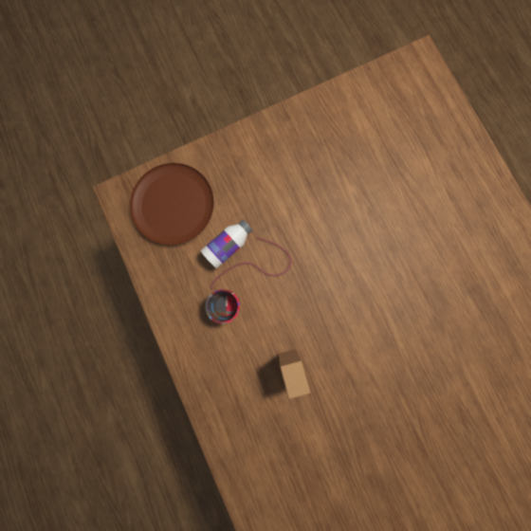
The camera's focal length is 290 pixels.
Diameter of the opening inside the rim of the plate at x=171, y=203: 17 centimeters
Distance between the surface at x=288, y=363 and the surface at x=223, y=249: 24 centimeters
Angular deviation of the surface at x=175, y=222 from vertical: 90 deg
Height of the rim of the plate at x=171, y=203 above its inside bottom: 1 centimeter
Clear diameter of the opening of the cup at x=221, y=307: 6 centimeters
